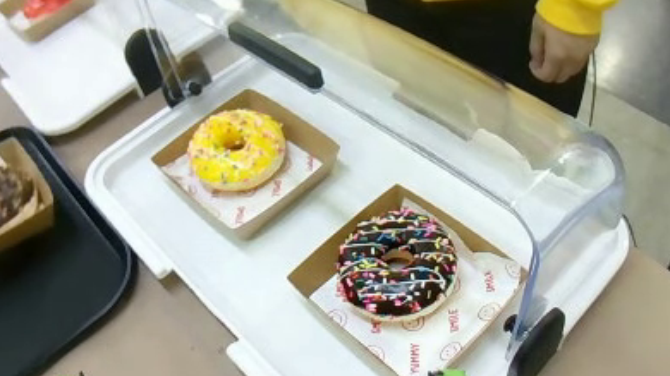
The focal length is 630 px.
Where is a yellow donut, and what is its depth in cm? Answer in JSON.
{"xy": [239, 148], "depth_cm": 58.6}
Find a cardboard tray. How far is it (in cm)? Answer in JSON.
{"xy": [301, 131], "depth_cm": 59.6}
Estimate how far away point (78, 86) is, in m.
0.74
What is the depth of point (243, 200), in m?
0.56
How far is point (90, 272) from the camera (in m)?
0.57
